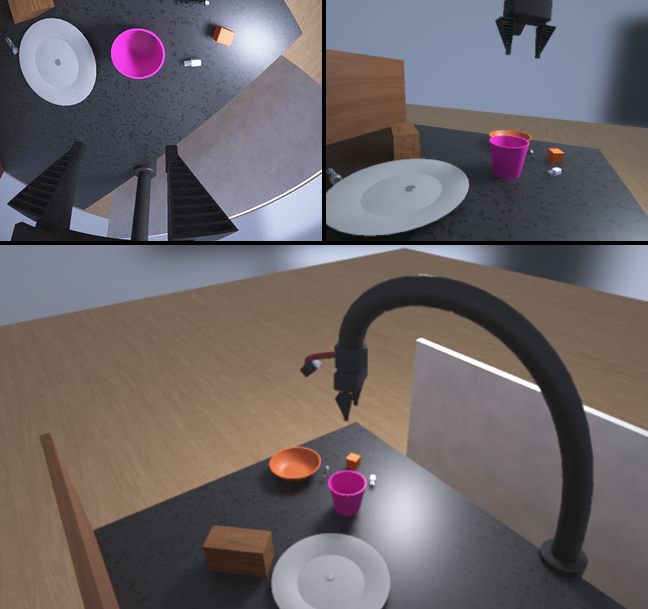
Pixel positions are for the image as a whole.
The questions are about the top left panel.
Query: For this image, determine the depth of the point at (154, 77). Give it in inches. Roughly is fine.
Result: 14 in
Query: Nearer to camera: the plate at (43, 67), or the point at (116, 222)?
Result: The plate at (43, 67)
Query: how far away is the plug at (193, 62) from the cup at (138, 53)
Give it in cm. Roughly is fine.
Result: 12 cm
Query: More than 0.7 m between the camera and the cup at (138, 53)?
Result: No
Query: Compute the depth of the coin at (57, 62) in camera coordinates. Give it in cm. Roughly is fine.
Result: 32 cm
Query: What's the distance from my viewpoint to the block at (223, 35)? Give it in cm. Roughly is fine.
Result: 26 cm
